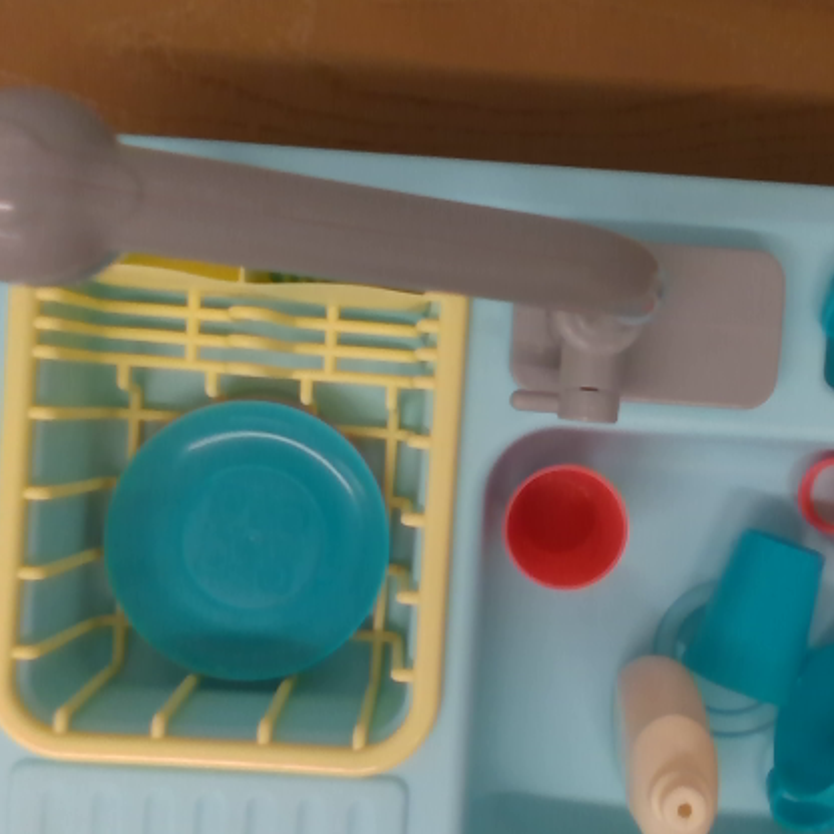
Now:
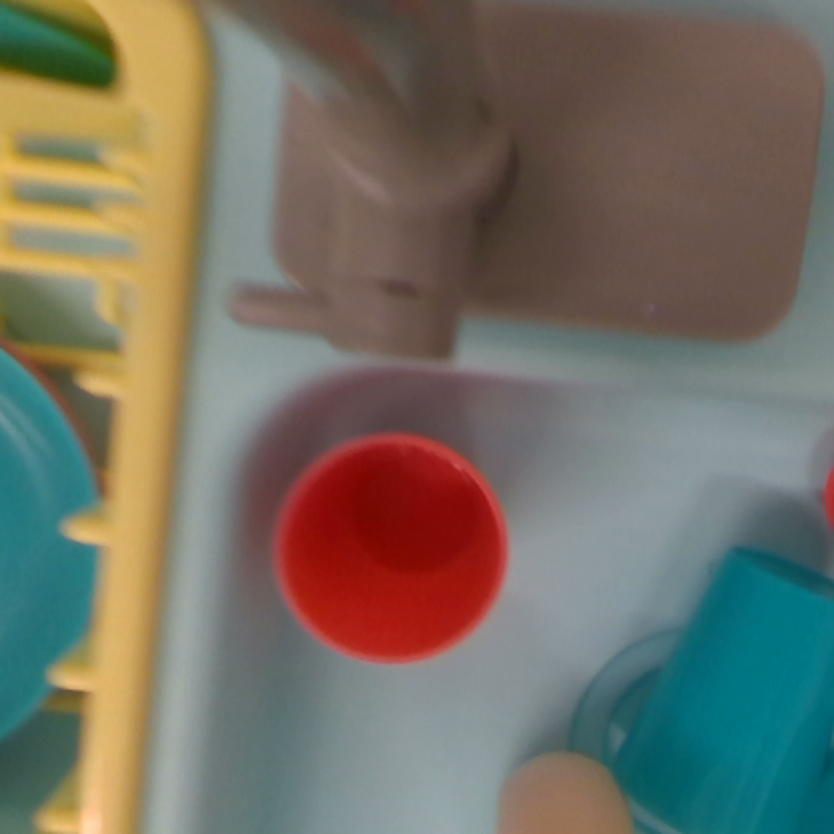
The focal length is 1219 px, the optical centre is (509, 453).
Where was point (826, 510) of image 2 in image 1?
[799, 506]
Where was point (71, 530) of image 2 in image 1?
[402, 519]
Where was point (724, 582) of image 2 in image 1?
[743, 548]
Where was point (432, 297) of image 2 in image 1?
[609, 393]
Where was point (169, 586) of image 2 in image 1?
[452, 548]
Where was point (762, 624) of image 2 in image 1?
[766, 570]
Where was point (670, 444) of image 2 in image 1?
[707, 470]
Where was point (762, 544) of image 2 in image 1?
[764, 528]
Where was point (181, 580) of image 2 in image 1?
[458, 545]
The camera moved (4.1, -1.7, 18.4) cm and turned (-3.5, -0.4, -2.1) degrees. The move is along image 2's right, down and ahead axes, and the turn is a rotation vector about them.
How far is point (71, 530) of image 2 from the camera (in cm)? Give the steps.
Match in image 1: (402, 519)
Lens distortion: small
Without the rotation = (402, 519) rotated by (3.5, 0.4, 2.1) degrees = (410, 441)
Disparity in x = 410 - 71 = 339 px
Pixels from centre = 410 - 509 = -99 px
Depth = (focal length × move right - pixels from centre × move ahead) / disparity = (1219 × 4.1 - (-99) × 18.4) / 339 = (4997.9 - (-1821.6)) / 339 = 6819.5 / 339 = 20.1 cm
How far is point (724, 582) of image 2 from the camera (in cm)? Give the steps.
Match in image 1: (743, 548)
Lens distortion: small
Without the rotation = (743, 548) rotated by (3.5, 0.4, 2.1) degrees = (749, 482)
Disparity in y = 482 - 582 = -100 px
Pixels from centre = 482 - 453 = 29 px
Depth = (focal length × move down - pixels from centre × move ahead) / disparity = (1219 × (-1.7) - 29 × 18.4) / (-100) = (-2072.3 - 533.6) / (-100) = -2605.9 / (-100) = 26.1 cm
